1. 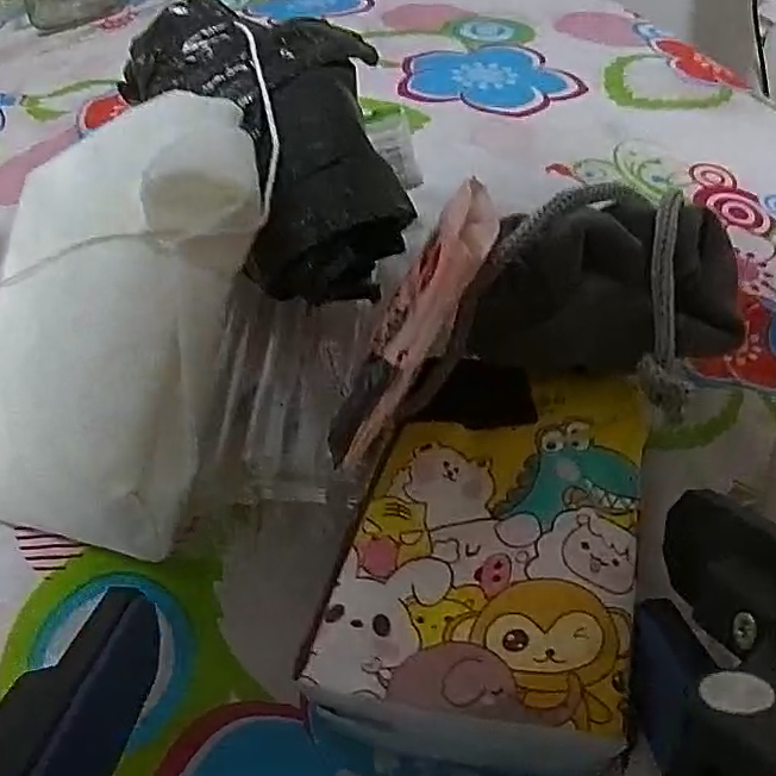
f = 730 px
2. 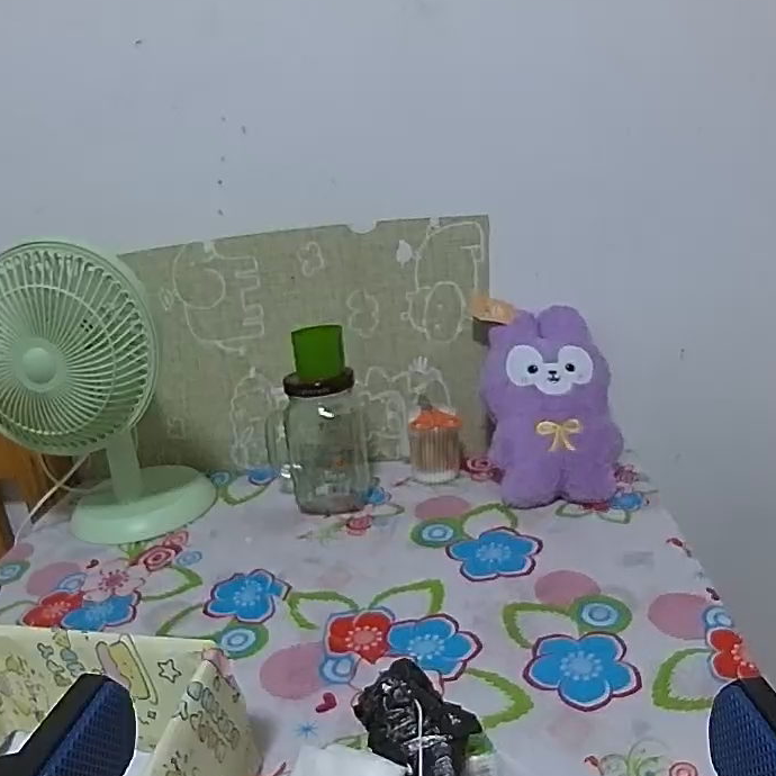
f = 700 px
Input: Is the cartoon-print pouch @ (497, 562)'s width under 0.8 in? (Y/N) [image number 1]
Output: N
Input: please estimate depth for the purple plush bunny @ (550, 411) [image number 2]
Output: 27.0 in
